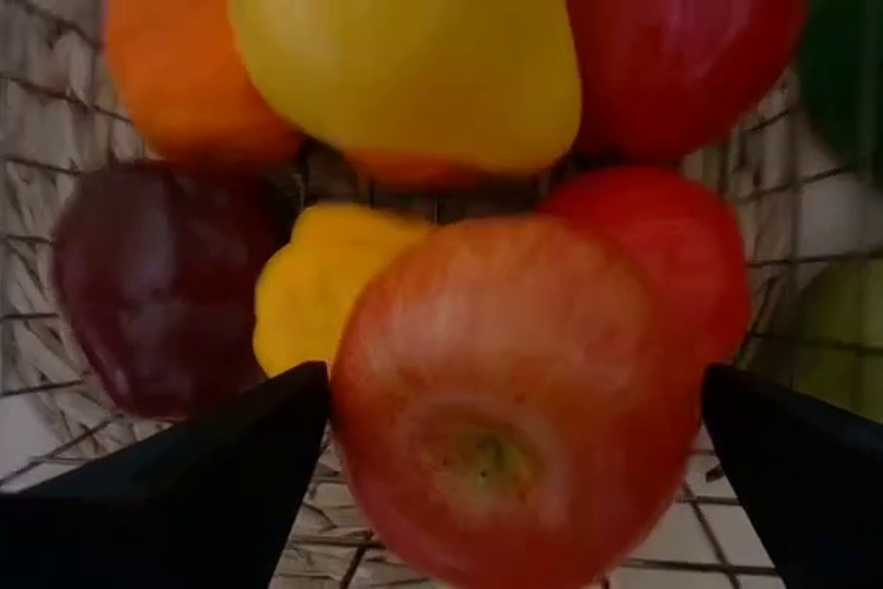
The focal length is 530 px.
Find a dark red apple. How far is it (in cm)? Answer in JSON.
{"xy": [167, 238], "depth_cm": 15.7}
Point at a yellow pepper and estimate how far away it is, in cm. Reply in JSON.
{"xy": [349, 236], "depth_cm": 15.7}
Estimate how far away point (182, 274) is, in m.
0.16
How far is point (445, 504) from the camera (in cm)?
9.6
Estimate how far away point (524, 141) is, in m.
0.14
